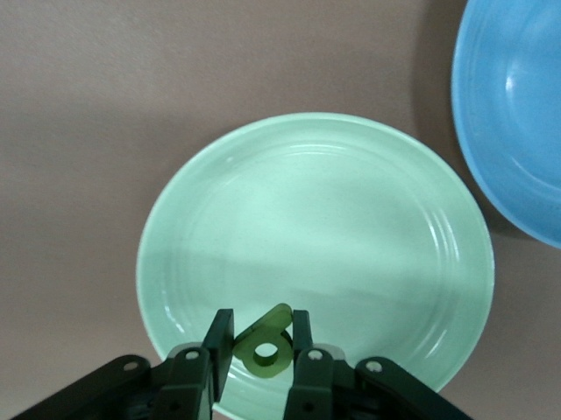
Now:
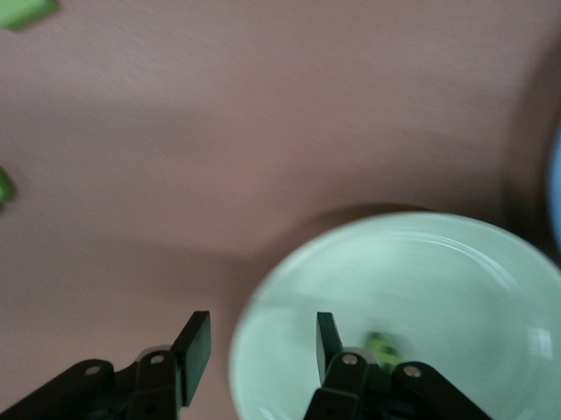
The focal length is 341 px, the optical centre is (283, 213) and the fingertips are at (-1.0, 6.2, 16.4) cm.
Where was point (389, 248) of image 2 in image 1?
[301, 164]
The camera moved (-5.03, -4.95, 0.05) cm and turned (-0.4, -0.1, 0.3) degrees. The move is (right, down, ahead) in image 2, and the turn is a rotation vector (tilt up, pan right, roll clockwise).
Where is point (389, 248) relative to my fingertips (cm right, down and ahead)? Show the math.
In image 1: (301, 164)
Lens distortion: small
Corrected for the turn = (301, 164) rotated by (0.4, 0.1, -0.3) degrees = (301, 161)
Shift in x = 301 - 389 = -88 px
Pixels from centre = 301 - 283 = 18 px
Depth = (focal length × move right - pixels from centre × move ahead) / shift = (341 × (-5.03) - 18 × 0.05) / (-88) = (-1715.23 - 0.9) / (-88) = -1716.13 / (-88) = 19.5 cm
Right of the camera = (x - centre x) × depth / focal length = (389 - 283) × 19.5 / 341 = 6.1 cm
Down from the camera = (y - centre y) × depth / focal length = (248 - 213) × 19.5 / 341 = 2.0 cm
Offset = (right, down, depth) - fingertips = (6.1, 2.0, 19.5) - (-1.0, 6.2, 16.4) = (7.1, -4.2, 3.1) cm
Would closing now pinch that exact spot? no
